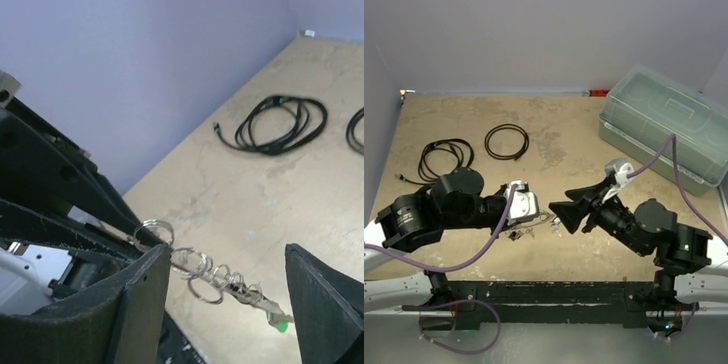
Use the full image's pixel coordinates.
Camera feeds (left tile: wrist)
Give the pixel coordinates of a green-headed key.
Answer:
(278, 324)

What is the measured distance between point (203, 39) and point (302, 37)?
29.4 centimetres

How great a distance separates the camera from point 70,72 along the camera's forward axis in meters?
0.658

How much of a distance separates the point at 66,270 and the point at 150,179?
0.349 meters

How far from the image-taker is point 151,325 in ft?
0.381

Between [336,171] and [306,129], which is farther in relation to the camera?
[306,129]

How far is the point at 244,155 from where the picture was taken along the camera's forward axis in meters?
0.668

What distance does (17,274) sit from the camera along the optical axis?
0.461m

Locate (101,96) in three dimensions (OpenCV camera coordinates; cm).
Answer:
(-16.0, -17.5, 70.2)

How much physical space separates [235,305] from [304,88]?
50.0 centimetres

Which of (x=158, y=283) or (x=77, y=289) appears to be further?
(x=77, y=289)

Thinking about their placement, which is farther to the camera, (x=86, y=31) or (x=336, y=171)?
(x=86, y=31)

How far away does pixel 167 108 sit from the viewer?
0.786m

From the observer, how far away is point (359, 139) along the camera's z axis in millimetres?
545

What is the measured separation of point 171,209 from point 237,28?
18.80 inches

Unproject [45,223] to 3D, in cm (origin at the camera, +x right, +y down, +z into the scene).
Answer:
(-6.7, 2.1, 17.4)

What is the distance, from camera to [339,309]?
0.235ft

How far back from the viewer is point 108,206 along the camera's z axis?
190 millimetres
